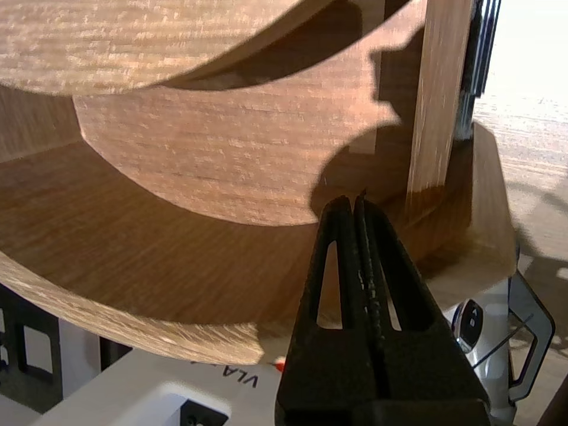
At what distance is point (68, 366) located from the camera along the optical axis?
0.411 m

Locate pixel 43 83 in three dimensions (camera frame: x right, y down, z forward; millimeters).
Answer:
(-91, -49, 151)

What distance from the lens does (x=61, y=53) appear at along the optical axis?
142 millimetres

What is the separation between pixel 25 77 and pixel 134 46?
5.7cm

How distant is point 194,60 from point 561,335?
858 mm

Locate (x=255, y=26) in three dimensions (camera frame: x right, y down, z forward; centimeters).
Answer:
(-0.8, -5.3, 10.9)

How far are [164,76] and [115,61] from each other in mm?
20

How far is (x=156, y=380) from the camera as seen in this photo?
30.9 cm

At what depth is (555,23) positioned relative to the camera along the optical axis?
1.778 feet

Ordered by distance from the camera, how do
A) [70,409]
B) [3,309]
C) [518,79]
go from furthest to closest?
[518,79]
[3,309]
[70,409]

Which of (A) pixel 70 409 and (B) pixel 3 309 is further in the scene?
(B) pixel 3 309

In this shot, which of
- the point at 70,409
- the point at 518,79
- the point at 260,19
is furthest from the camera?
the point at 518,79

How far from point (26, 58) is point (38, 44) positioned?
1.0 cm

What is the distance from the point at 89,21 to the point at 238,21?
2.26 inches

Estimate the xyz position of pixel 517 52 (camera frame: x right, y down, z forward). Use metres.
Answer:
(0.369, -0.253, 0.577)

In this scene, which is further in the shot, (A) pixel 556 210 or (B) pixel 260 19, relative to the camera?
(A) pixel 556 210

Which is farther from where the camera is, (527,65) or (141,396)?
(527,65)

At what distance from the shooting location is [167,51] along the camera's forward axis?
0.409ft

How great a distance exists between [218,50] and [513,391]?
633 millimetres

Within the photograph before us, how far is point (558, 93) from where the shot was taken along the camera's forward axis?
0.572 m

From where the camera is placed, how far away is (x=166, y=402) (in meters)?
0.310

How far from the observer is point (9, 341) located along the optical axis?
44.5cm

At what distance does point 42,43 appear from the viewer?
0.472 feet
